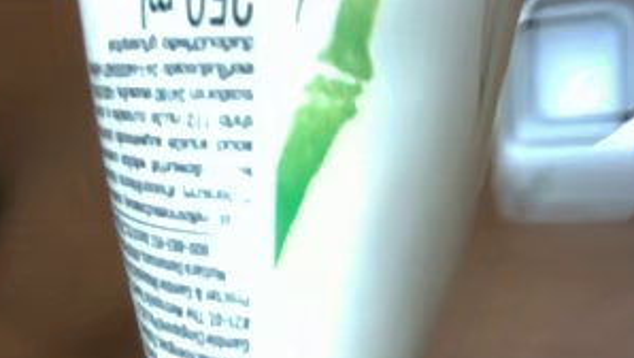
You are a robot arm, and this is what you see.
Q1. Quick one: depth of pixel [535, 188]?
A1. about 470 mm

Q2. In this picture, how far from the camera is pixel [613, 322]?
A2. about 435 mm

Q3. Tell me if pixel [415, 167] is farther away than pixel [522, 86]. Return a boolean.
A3. false

Q4. Which has more distance from the camera: pixel [115, 314] or pixel [190, 154]?
A4. pixel [115, 314]

Q5. Pixel [594, 335] is how far from the camera?
A5. about 434 mm

Q6. How much distance lies between pixel [190, 154] and pixel [594, 335], point to point?
A6. about 430 mm

Q7. Checking: how far is pixel [115, 314] from pixel [535, 188]?
A7. about 344 mm

Q8. Find the distance between pixel [415, 167] and pixel [522, 86].
A8. about 419 mm

